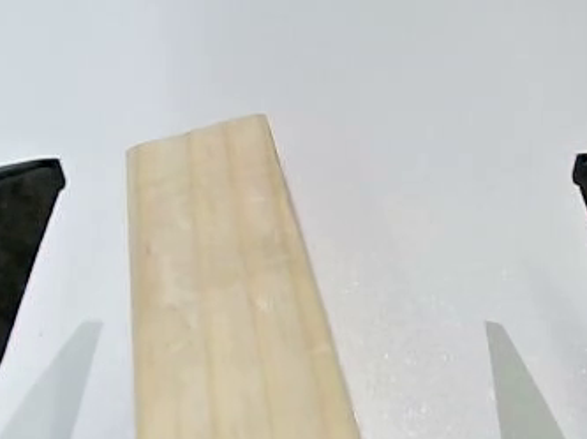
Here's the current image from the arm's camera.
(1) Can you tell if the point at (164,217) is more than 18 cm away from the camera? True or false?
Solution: False
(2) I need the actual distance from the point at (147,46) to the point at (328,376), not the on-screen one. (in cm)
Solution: 15.3 cm
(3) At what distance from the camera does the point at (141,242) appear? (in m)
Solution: 0.134 m
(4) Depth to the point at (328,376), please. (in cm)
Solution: 11.1 cm
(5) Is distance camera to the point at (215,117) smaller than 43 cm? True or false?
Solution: True
